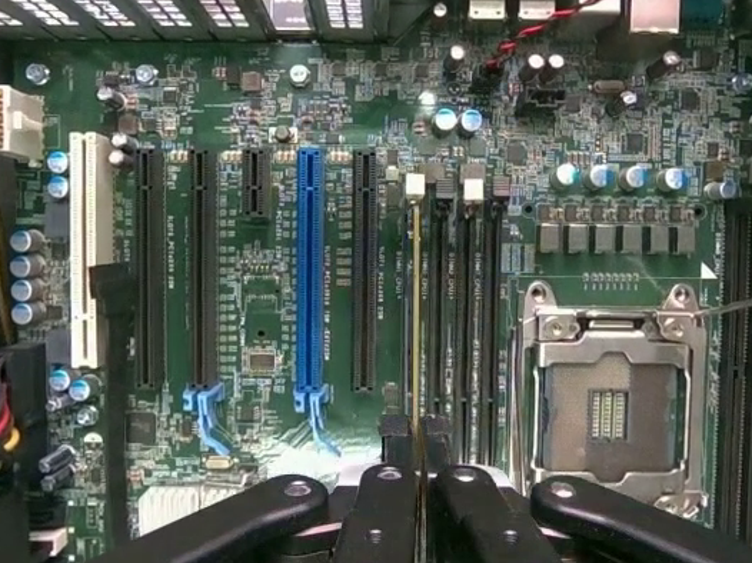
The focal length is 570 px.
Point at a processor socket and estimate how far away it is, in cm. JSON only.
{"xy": [618, 415], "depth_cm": 21.8}
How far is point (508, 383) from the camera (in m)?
0.218
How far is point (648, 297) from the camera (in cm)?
21.8
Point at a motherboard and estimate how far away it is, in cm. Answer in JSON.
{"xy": [360, 233], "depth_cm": 20.8}
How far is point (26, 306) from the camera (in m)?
0.210
